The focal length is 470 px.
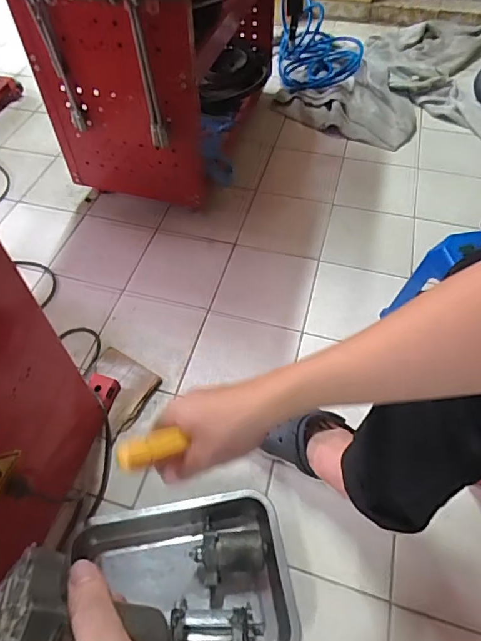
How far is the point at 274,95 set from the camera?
59.61 inches

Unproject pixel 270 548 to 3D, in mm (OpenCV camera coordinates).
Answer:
(43, 338, 756)

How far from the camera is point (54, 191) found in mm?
1259

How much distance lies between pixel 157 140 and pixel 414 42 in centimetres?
132.4

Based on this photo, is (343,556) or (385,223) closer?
(343,556)

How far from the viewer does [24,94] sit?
157.7 centimetres

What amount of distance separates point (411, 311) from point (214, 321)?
660 millimetres

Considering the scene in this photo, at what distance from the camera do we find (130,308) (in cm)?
101.5

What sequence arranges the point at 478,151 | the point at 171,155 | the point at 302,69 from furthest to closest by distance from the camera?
1. the point at 302,69
2. the point at 478,151
3. the point at 171,155

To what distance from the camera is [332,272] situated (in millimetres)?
1071

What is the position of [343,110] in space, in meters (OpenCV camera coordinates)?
(0.322, -0.662, 1.406)

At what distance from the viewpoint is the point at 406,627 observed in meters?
0.722

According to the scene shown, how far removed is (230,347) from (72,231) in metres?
0.548

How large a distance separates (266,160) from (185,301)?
0.507m

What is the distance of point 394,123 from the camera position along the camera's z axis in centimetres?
141.8

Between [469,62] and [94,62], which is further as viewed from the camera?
[469,62]

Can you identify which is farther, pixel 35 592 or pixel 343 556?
pixel 343 556

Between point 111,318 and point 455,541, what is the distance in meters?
0.732

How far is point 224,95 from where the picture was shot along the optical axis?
127.4cm

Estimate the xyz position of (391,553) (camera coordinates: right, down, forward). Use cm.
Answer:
(22.9, 34.9, 77.6)

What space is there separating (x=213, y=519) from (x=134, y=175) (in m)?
0.753

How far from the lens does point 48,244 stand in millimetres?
1129

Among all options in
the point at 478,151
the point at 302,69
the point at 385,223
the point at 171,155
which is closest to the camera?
the point at 171,155
